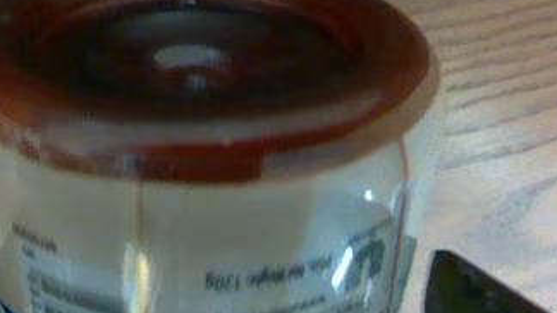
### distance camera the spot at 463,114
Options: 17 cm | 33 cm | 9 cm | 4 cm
17 cm

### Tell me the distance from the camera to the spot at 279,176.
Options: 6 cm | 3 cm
6 cm

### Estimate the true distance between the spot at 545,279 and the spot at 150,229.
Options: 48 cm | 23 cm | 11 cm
23 cm

